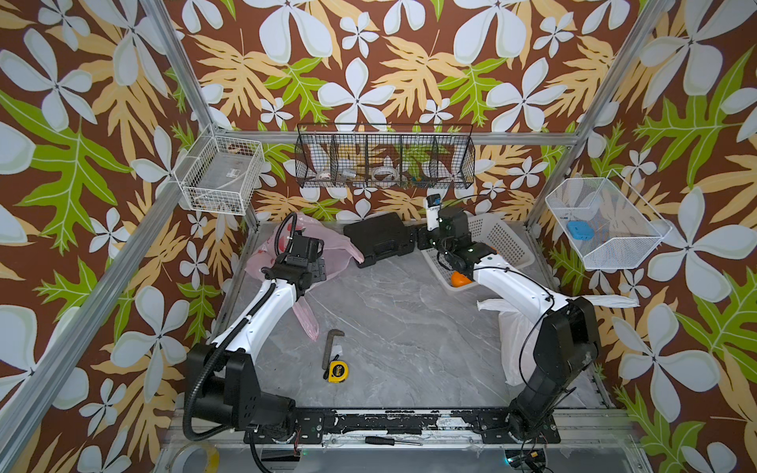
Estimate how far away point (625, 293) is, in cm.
77.3
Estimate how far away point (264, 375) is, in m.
0.845
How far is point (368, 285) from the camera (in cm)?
103.4
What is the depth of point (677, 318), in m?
0.638
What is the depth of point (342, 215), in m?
1.240
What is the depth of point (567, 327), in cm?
46.5
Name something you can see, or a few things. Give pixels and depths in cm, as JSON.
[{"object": "black base mounting rail", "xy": [493, 425], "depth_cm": 75.8}, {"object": "yellow tape measure", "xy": [338, 372], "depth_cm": 82.3}, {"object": "blue object in basket", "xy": [580, 230], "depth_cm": 84.2}, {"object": "white mesh basket", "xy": [608, 227], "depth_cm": 83.4}, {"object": "large metal hex key", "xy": [331, 333], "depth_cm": 91.4}]
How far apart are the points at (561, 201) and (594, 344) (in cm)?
73.7
